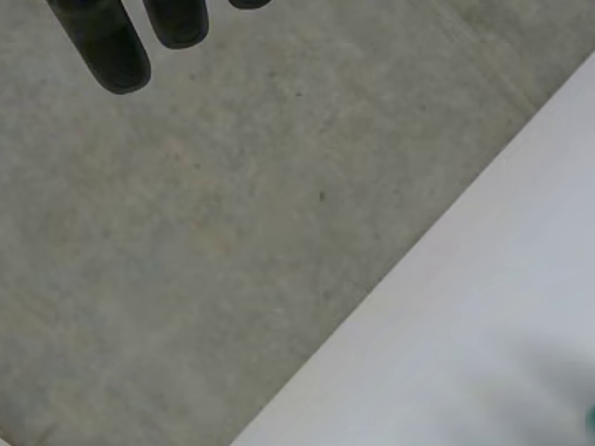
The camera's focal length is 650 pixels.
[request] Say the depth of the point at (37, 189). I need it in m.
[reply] 0.605 m
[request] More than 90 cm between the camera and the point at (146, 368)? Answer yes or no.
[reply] no
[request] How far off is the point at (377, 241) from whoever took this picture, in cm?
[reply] 63.3 cm
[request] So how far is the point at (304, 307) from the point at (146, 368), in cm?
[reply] 15.8 cm
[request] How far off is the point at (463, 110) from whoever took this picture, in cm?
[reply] 62.7 cm
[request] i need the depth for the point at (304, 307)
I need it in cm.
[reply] 63.4 cm
